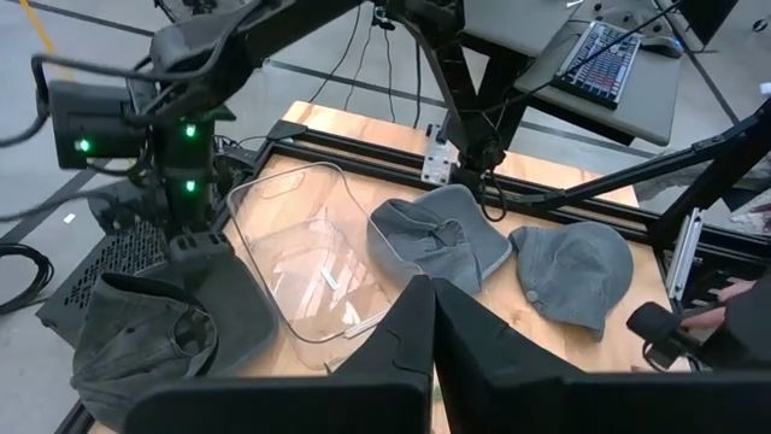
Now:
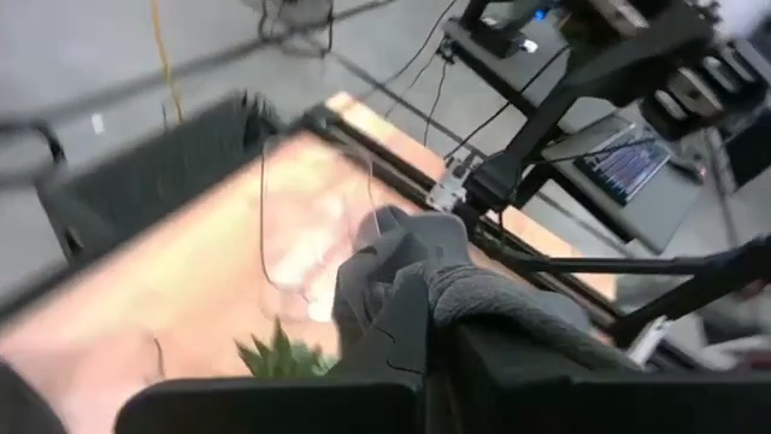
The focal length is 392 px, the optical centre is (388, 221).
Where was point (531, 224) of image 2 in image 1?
[531, 161]
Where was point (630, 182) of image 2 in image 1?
[613, 82]
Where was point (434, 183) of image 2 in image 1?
[422, 158]
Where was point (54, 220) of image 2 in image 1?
[67, 335]
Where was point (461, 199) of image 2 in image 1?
[456, 164]
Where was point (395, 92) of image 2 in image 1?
[347, 76]
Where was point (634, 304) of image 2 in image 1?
[662, 204]
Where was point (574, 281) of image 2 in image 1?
[595, 203]
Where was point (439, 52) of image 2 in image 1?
[375, 21]
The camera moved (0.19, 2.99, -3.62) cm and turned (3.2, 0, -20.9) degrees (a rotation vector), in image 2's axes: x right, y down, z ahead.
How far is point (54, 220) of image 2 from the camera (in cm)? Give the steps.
Same point in image 1: (67, 335)
Lens distortion: small
Corrected for the turn = (67, 335) rotated by (-3.2, 0, 20.9) degrees = (40, 234)
Shift in x = 40 - 54 = -14 px
Pixels from centre = 40 - 388 = -348 px
Depth = (focal length * move right - pixels from centre * move ahead) / shift = (392 * 0.19 - (-348) * (-3.62)) / (-14) = (74.48 - 1259.76) / (-14) = -1185.28 / (-14) = 84.7 cm
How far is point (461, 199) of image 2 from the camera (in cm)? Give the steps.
Same point in image 1: (456, 164)
Lens distortion: small
Corrected for the turn = (456, 164) rotated by (-3.2, 0, 20.9) degrees = (468, 214)
Shift in y = 214 - 199 = 15 px
Pixels from centre = 214 - 221 = -7 px
Depth = (focal length * move down - pixels from centre * move ahead) / shift = (392 * 2.99 - (-7) * (-3.62)) / 15 = (1172.08 - 25.34) / 15 = 1146.74 / 15 = 76.4 cm
